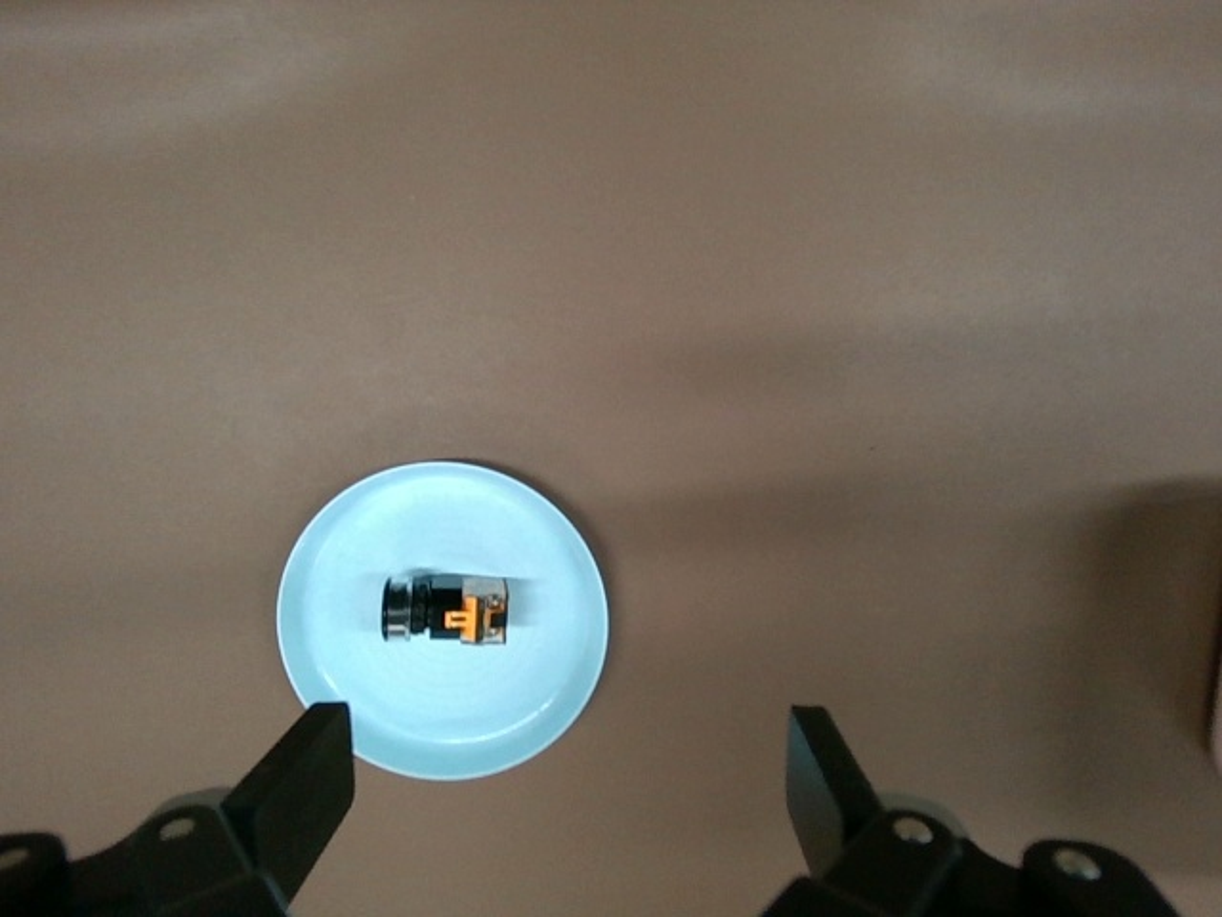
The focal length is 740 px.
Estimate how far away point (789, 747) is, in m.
0.148
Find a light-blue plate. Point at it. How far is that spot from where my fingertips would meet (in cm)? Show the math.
Where the fingertips would meet: at (570, 746), depth ≈ 16.4 cm
Light-blue plate: at (443, 707), depth ≈ 43.7 cm
Forward = object depth − fingertip depth = 43.7 − 16.4 = 27.3 cm
Right of the fingertips ≈ -9.2 cm
Down from the fingertips ≈ 8.0 cm
Distance = √(forward² + right² + down²) = √(27.3² + (-9.2)² + 8.0²) = 29.9 cm
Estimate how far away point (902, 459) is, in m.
0.432
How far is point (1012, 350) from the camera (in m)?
0.426
